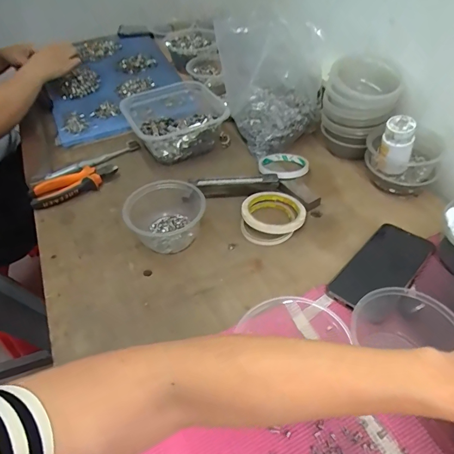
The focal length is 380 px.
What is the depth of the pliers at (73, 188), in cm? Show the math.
Edges: (31, 200), (118, 169)
Physical size across the view ~ 16.1 cm
Apparent size = sqrt((118 - 31)**2 + (200 - 169)**2) = 92 px
Distance = focal length * physical size / apparent size = 380 * 16.1 / 92 = 66.5 cm
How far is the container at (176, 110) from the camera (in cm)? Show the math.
Edges: (135, 134), (224, 103)
Physical size across the view ~ 18.3 cm
Apparent size = sqrt((224 - 135)**2 + (134 - 103)**2) = 94 px
Distance = focal length * physical size / apparent size = 380 * 18.3 / 94 = 74.0 cm
